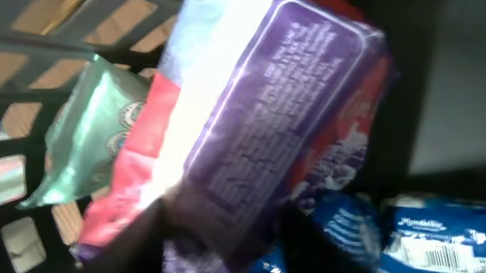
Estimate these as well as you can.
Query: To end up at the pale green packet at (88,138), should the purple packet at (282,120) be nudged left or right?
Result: Left
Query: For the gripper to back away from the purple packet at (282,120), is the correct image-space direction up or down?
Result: Down
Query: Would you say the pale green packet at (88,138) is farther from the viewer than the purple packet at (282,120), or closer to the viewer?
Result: Farther
